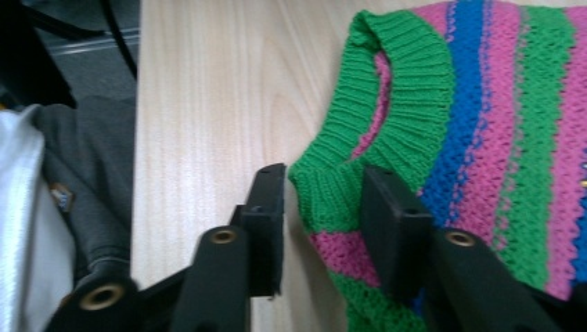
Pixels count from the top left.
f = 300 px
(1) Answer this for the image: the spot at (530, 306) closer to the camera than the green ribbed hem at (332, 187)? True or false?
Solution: True
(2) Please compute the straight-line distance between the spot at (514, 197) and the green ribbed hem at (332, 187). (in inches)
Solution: 2.0 in
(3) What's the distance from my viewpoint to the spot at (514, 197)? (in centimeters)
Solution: 8.5 cm
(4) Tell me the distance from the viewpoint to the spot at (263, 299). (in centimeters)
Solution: 10.6 cm
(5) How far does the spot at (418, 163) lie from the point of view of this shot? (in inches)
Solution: 3.7 in
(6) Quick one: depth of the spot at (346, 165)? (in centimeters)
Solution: 10.2 cm
